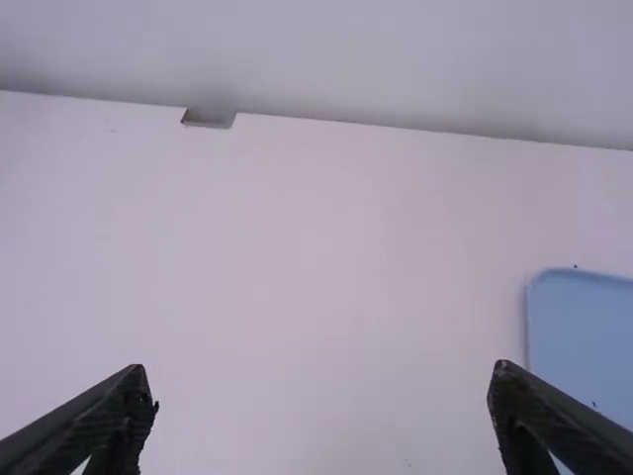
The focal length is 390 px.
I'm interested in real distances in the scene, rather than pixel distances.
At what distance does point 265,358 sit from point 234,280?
8.0cm

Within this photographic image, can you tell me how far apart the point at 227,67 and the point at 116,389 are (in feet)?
1.504

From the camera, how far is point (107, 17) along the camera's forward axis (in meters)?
0.437

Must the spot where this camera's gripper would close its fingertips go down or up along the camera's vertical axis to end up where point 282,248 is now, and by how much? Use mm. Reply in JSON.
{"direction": "up", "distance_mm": 28}

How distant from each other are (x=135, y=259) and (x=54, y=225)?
0.346 ft

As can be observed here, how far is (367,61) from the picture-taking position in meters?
0.428

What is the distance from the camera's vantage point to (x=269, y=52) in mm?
440

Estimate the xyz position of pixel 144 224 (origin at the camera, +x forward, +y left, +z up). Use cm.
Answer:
(40.1, 17.9, 1.9)

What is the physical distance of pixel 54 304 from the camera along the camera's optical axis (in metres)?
0.357

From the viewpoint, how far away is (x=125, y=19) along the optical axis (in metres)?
0.435

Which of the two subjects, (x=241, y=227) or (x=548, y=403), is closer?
(x=548, y=403)

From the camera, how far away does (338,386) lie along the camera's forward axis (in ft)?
1.025

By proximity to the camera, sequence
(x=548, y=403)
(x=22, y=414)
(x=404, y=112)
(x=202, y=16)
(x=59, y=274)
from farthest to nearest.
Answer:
(x=404, y=112) → (x=202, y=16) → (x=59, y=274) → (x=22, y=414) → (x=548, y=403)

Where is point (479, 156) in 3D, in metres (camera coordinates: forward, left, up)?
(0.437, -0.183, 0.096)

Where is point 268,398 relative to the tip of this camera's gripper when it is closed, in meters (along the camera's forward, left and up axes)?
(0.215, 0.040, -0.090)

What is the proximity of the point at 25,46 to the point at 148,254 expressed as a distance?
0.348 m

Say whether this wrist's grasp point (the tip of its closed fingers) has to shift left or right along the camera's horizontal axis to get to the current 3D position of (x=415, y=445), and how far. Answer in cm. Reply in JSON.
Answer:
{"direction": "right", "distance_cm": 7.3}

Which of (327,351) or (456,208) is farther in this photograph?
(456,208)

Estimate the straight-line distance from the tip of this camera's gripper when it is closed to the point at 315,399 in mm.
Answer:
232

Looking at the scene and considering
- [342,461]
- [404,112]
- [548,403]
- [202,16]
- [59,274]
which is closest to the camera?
[548,403]

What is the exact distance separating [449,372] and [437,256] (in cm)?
10.9

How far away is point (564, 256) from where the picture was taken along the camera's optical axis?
0.368 m

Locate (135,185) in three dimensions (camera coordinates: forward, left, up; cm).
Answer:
(42.9, 20.2, 6.3)

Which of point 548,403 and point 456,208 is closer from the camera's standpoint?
point 548,403

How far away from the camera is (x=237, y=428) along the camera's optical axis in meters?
0.298

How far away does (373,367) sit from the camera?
320mm

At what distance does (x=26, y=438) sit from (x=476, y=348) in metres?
0.325
